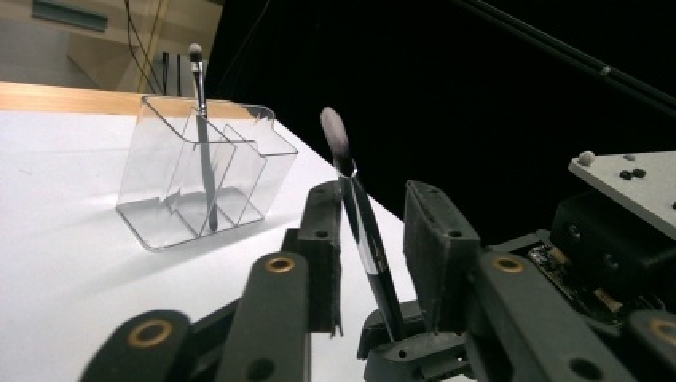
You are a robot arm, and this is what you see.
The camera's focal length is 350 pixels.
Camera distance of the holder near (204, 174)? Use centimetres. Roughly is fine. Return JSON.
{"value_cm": 25}
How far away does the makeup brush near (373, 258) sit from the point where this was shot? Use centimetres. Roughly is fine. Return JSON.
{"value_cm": 11}
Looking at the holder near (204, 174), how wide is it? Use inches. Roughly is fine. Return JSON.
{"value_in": 5}
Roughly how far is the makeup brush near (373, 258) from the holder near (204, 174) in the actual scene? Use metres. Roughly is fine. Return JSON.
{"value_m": 0.18}
